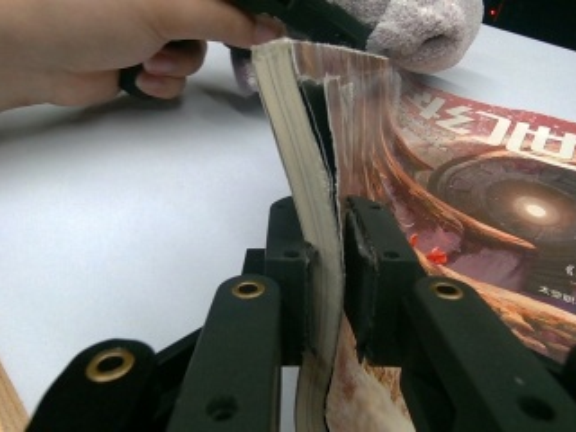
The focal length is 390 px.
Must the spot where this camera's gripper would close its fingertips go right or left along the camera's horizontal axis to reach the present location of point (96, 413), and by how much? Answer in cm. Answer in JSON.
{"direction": "left", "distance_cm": 3.4}

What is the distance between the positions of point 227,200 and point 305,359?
123mm

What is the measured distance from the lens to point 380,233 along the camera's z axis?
86 mm

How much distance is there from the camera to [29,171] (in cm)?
20.1

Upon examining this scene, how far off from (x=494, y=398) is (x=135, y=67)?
234 mm

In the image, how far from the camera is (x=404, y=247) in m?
0.080

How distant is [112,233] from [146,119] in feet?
0.324

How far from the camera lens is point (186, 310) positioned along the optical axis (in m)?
0.147

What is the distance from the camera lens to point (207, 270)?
16.1cm

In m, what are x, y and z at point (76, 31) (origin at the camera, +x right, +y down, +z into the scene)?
(-0.099, -0.087, 0.184)

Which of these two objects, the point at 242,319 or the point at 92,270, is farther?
the point at 92,270

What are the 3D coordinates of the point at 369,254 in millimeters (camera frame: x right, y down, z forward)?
(17, 8, 80)

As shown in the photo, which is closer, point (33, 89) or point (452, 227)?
point (452, 227)

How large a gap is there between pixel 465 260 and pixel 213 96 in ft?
0.640

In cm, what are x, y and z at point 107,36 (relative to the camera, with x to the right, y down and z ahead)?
(-8.7, -8.7, 18.9)

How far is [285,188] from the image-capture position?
0.668ft

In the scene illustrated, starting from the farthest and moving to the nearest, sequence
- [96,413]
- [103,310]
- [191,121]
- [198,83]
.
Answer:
[198,83] → [191,121] → [103,310] → [96,413]

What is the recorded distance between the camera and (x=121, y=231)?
175 mm

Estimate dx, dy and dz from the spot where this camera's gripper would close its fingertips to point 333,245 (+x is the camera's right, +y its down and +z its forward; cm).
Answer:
(-0.1, 0.0, -3.2)

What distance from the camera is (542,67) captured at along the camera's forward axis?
0.349m

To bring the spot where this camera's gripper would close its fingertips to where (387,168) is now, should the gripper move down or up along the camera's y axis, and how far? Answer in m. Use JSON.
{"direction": "up", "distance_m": 0.032}

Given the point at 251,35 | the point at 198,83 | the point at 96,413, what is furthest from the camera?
the point at 198,83

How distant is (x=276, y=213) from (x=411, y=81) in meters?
0.240

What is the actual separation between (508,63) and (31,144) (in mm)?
379

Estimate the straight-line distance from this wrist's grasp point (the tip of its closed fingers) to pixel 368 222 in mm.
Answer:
24

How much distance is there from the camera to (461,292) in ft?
0.231
